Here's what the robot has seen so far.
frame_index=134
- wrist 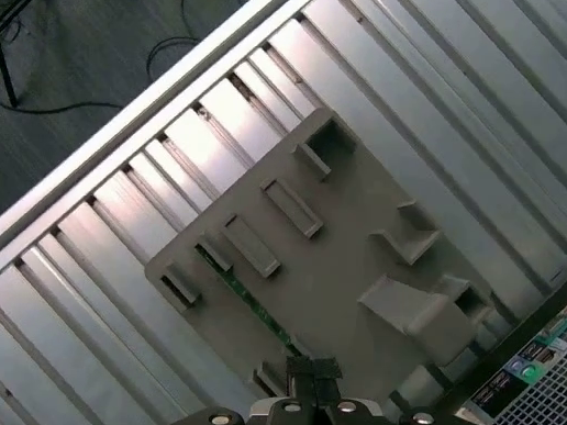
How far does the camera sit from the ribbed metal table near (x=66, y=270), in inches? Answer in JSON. {"estimate_in": 14.4}
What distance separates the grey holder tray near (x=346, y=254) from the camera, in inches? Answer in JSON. {"estimate_in": 14.3}
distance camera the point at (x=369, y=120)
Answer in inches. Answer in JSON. {"estimate_in": 14.8}
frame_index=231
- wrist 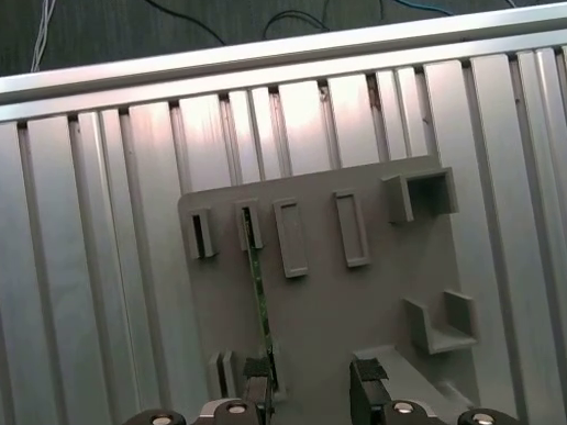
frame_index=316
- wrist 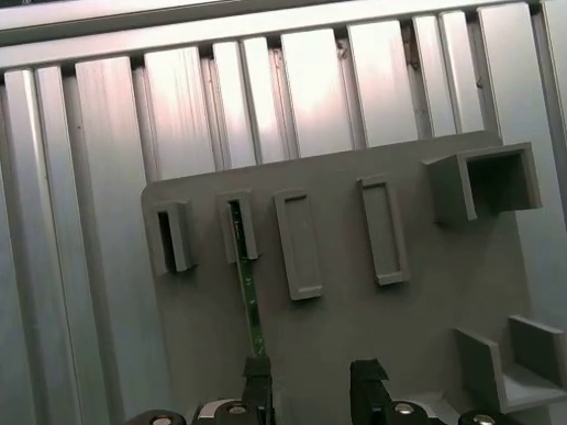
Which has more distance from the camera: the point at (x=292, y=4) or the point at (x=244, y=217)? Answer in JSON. {"estimate": "point at (x=292, y=4)"}
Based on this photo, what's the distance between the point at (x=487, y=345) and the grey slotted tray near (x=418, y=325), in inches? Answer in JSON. {"estimate_in": 1.6}
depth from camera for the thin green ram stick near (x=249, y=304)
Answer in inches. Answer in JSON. {"estimate_in": 9.1}
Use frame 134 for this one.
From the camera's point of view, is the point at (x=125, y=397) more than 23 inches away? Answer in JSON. {"estimate": false}
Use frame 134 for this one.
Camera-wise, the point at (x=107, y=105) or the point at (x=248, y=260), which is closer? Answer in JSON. {"estimate": "point at (x=248, y=260)"}
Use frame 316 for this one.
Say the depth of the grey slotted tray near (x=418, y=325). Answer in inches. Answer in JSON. {"estimate_in": 9.5}
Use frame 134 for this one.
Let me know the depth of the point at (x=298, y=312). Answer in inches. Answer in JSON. {"estimate_in": 14.2}
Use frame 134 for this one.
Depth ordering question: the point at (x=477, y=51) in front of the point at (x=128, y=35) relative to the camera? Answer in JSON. {"estimate": true}
